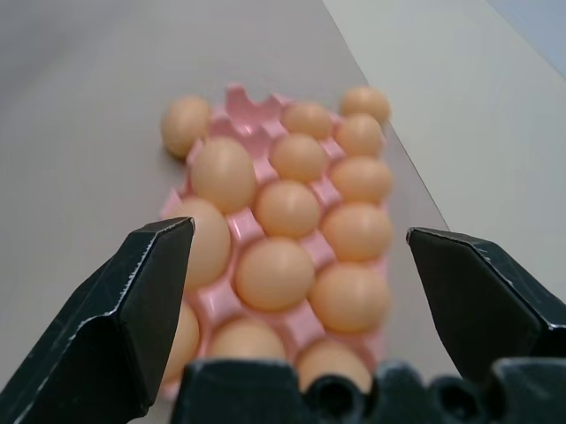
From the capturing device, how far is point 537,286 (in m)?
0.06

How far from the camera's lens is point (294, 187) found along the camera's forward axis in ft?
0.71

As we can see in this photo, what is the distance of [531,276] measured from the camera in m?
0.07

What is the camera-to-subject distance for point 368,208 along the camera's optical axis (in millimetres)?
225

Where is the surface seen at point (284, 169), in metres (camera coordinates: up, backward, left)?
(0.027, -0.235, -0.002)

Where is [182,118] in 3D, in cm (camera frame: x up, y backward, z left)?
(6.5, -25.2, 7.1)

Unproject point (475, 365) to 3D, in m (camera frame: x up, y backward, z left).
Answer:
(-0.033, -0.073, -0.040)

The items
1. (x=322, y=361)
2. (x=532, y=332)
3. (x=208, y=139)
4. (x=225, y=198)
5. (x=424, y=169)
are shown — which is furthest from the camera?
(x=424, y=169)

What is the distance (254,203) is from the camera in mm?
221

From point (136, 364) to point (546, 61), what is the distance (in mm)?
745

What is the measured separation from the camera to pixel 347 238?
0.704ft

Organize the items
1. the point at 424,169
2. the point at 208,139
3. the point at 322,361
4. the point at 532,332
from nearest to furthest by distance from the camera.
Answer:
the point at 532,332, the point at 322,361, the point at 208,139, the point at 424,169

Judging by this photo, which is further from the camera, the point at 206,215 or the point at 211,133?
the point at 211,133

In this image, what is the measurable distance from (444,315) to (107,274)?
7.6 centimetres

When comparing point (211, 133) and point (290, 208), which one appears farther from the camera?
point (211, 133)

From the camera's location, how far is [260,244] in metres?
0.20

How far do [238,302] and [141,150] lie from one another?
14.8 cm

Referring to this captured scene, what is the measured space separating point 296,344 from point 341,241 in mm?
67

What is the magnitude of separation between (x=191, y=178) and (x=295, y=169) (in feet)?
0.22

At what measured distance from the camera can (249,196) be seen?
0.712 ft

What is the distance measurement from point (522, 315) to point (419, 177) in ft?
0.93

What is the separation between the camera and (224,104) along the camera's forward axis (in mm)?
316

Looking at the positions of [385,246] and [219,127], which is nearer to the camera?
[385,246]
